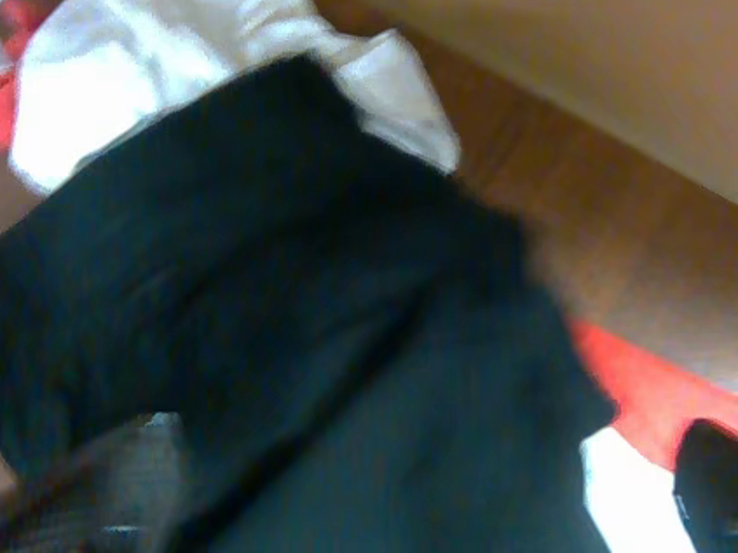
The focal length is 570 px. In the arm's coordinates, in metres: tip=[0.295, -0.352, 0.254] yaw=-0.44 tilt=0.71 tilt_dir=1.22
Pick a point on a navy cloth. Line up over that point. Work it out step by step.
Navy cloth: at (259, 281)
Where the gripper would land: (459, 413)
Offset right in the image ≈ -0.116 m
Offset up in the image ≈ 0.073 m
Image right, in the arm's axes = (cos(yaw), sin(yaw)) = (cos(-0.44), sin(-0.44)) = (0.905, -0.426)
Image up, in the arm's axes = (-sin(yaw), cos(yaw)) = (0.426, 0.905)
Move = offset right * image right + offset up * image up = -0.116 * (0.905, -0.426) + 0.073 * (0.426, 0.905) = (-0.074, 0.115) m
Target = tip + move = (0.295, -0.352) + (-0.074, 0.115) = (0.221, -0.237) m
Distance to move = sqrt((-0.074)^2 + 0.115^2) = 0.137 m
Lined up before the move (within 0.02 m)? 0.137 >= 0.02, so no
